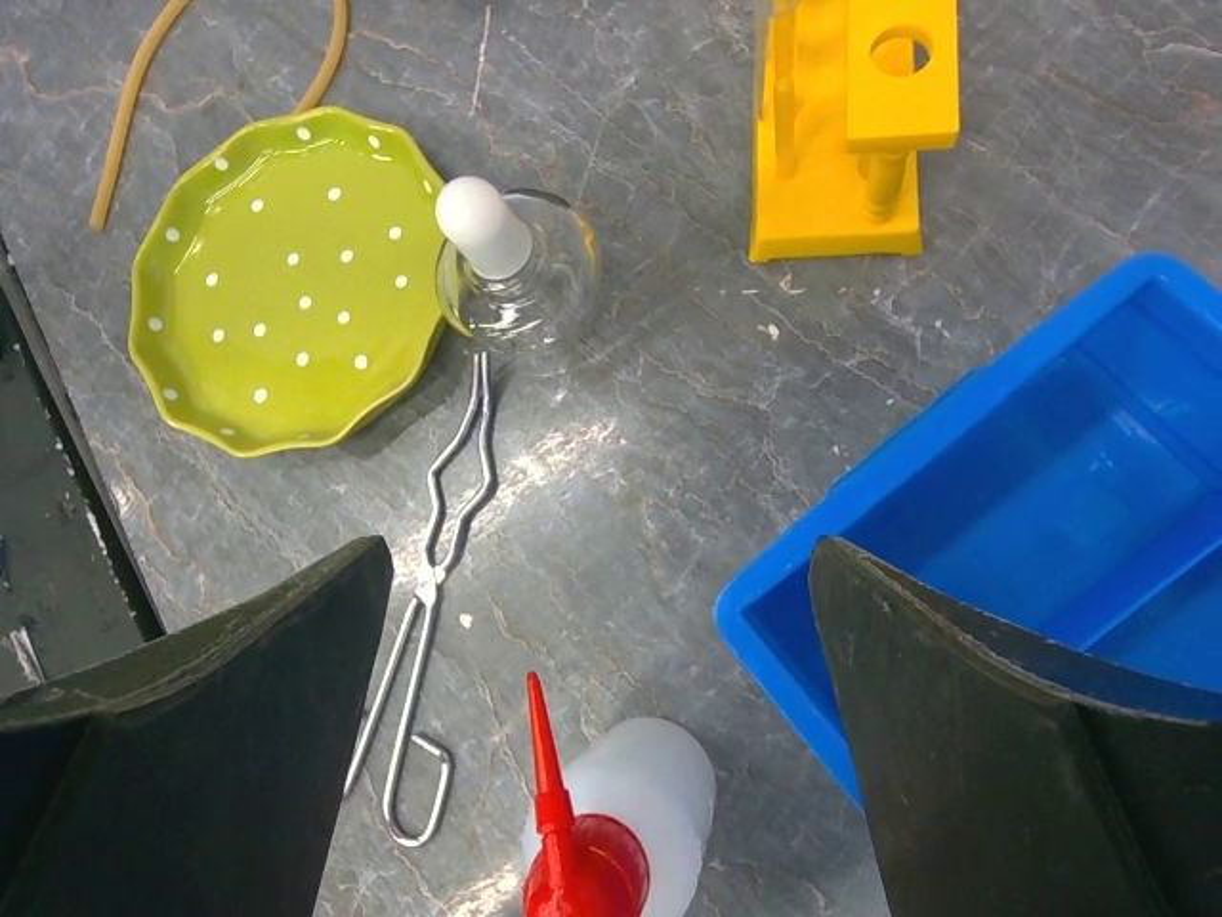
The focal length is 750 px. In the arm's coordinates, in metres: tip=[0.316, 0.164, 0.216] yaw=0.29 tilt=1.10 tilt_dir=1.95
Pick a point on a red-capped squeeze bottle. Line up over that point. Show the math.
Red-capped squeeze bottle: at (613, 845)
Spot straight below the gripper: (684, 601)
Offset right in the image: about -0.012 m
Offset up in the image: about -0.073 m
Image right, in the arm's axes = (cos(yaw), sin(yaw)) = (cos(0.29), sin(0.29)) = (0.958, 0.286)
Image up, in the arm's axes = (-sin(yaw), cos(yaw)) = (-0.286, 0.958)
Move = offset right * image right + offset up * image up = -0.012 * (0.958, 0.286) + (-0.073) * (-0.286, 0.958) = (0.009, -0.073) m
Target = tip + move = (0.316, 0.164) + (0.009, -0.073) = (0.325, 0.091) m
Length of the move = sqrt(0.009^2 + (-0.073)^2) = 0.074 m
Already lined up (within 0.02 m)? 0.074 >= 0.02, so no
